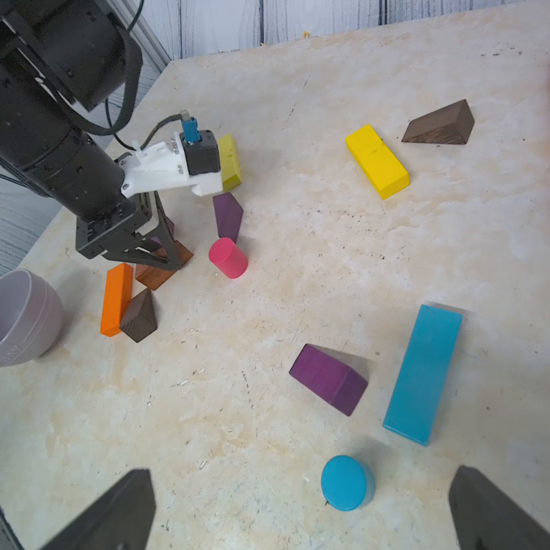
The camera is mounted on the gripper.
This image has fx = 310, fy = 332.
(1) Looking down from my wrist, is the teal bar at pixel 411,412 off to my left?
Solution: nope
(2) Compute the distance along the gripper's forward axis from the finger tips to the teal bar at pixel 411,412. (Unit: mm) Number only.
Solution: 95
